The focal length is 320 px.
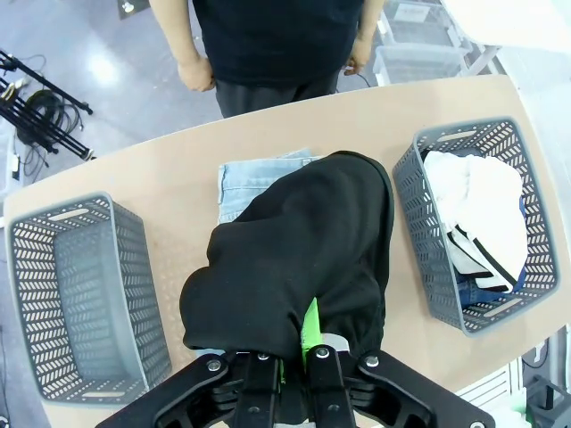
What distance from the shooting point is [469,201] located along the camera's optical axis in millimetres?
402

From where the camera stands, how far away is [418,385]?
0.083 metres

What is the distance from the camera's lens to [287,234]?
145 millimetres

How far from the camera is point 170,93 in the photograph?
151.1 cm

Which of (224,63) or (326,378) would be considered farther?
(224,63)

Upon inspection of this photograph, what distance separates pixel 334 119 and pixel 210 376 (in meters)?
0.522

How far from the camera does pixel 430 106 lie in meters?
0.560

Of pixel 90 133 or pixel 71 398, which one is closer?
pixel 71 398

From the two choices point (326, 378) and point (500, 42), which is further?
point (500, 42)

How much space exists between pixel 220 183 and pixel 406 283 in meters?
0.343

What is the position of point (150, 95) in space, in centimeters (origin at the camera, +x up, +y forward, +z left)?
(62.4, 150.9, 70.0)

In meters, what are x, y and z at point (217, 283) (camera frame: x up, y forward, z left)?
(-0.028, 0.127, 0.027)

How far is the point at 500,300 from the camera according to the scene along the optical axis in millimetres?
454

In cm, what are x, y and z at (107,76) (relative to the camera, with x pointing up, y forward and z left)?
(79.6, 153.4, 101.2)

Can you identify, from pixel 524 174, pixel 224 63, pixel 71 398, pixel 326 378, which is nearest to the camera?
pixel 326 378

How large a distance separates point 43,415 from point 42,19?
109.54 inches

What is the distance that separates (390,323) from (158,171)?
0.473m

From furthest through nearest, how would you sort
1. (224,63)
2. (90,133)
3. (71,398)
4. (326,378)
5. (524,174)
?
(90,133), (224,63), (524,174), (71,398), (326,378)

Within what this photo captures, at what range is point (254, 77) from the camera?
62.6 centimetres

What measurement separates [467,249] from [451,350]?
8.33 inches

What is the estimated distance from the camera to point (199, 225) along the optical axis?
1.700 feet

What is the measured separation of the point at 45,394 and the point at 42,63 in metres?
2.191

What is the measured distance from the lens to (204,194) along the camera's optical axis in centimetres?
52.7
